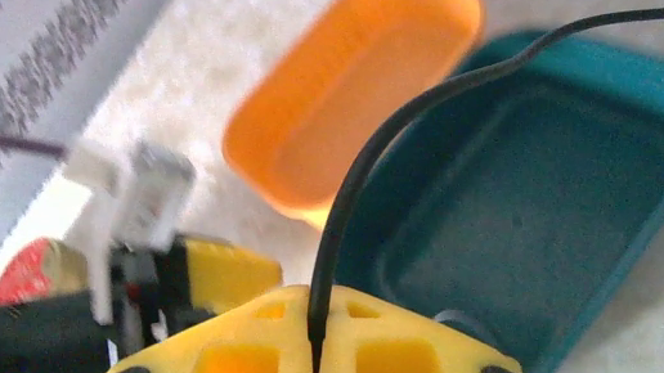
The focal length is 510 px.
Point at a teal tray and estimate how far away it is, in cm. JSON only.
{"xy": [514, 206], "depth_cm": 36.7}
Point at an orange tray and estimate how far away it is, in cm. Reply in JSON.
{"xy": [399, 30], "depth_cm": 52.1}
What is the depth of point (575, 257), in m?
0.328
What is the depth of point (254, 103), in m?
0.489
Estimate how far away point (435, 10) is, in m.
0.477
